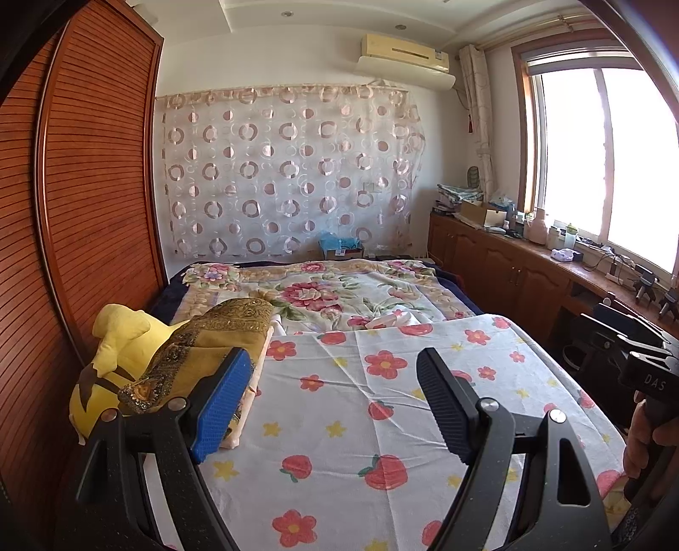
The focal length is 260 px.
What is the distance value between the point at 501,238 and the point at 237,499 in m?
1.738

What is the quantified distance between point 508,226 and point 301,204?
5.094 ft

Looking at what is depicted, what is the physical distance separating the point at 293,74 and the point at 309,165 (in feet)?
2.619

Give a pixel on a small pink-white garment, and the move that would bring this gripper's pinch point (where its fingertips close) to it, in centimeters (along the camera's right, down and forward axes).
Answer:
[391,318], offset (17.7, 6.3, 65.3)

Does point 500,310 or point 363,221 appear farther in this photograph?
point 363,221

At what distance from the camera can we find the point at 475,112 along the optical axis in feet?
5.063

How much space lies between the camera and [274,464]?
231 mm

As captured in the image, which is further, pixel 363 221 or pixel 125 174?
pixel 363 221

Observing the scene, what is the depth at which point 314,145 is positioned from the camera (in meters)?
1.768

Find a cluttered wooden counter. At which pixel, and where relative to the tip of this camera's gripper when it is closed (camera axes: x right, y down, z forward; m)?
(530,271), offset (1.105, -0.118, 1.036)

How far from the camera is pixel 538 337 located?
1.096 meters

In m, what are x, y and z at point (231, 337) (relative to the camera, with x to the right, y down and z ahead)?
(-0.152, 0.077, 0.372)

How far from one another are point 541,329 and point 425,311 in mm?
776

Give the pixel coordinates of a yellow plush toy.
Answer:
(114, 339)

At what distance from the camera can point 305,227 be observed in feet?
6.619

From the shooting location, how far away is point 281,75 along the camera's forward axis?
1.509 m

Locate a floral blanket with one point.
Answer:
(331, 292)

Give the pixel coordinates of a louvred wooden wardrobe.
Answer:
(85, 190)

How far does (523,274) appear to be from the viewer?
1.224m

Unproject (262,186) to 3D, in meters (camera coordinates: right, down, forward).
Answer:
(-0.527, -0.752, 1.831)

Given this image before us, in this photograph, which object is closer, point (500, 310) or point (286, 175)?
point (500, 310)

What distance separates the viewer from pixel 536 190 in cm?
139.3
